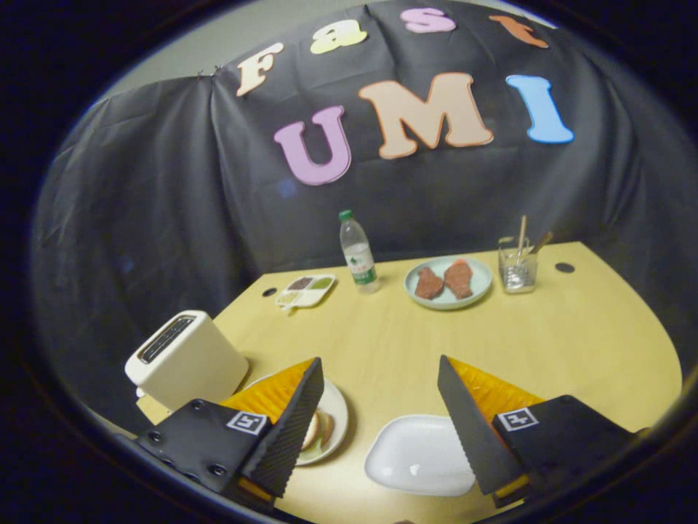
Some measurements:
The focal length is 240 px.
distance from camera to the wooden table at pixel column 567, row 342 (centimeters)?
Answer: 24.7 cm
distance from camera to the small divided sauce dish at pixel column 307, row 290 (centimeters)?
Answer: 66.3 cm
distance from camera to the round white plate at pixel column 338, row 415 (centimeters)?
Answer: 27.2 cm
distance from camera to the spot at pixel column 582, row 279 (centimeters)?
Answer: 34.1 cm
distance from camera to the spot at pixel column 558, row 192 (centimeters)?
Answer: 48.2 cm
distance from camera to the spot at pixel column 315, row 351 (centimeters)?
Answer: 43.9 cm
